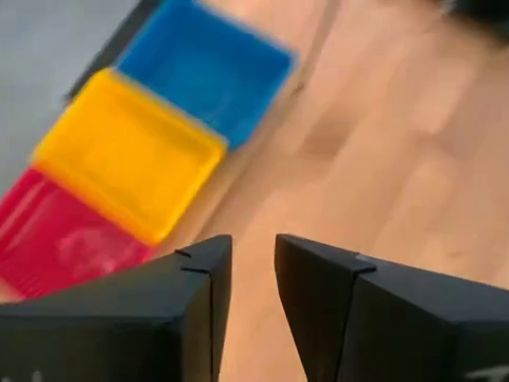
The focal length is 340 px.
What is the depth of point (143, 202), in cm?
38.1
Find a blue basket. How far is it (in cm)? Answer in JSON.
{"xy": [202, 59], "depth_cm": 42.5}
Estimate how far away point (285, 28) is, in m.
0.491
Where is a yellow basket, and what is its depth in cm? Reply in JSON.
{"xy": [126, 152], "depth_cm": 39.5}
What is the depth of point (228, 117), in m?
0.404
